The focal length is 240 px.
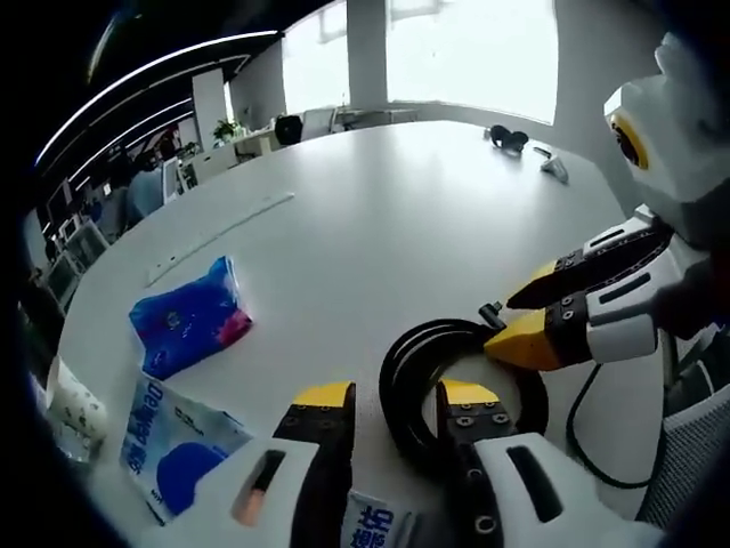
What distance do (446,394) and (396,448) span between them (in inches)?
2.14

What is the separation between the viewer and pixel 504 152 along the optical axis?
0.655m

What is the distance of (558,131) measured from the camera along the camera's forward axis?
1307 millimetres

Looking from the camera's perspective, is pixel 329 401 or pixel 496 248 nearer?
pixel 329 401

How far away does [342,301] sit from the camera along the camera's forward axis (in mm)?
196

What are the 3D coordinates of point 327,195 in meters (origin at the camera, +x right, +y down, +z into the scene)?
(-0.097, -0.138, 0.366)

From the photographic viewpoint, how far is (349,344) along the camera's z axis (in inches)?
6.54

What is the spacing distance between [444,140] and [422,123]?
60.5 cm

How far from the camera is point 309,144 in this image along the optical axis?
0.792 meters

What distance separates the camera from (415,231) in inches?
10.78

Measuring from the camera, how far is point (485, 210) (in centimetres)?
31.4

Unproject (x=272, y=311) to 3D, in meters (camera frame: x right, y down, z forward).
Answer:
(-0.100, 0.026, 0.190)

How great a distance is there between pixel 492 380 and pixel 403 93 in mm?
2843

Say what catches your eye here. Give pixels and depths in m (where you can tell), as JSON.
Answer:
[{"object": "white tabletop", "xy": [388, 217], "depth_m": 0.301}, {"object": "coiled black cable", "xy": [418, 377]}]

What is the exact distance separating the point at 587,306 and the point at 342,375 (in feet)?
0.474

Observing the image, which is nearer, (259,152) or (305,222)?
(305,222)

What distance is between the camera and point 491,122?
166.4 centimetres

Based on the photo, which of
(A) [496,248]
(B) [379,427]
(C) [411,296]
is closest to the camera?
(B) [379,427]
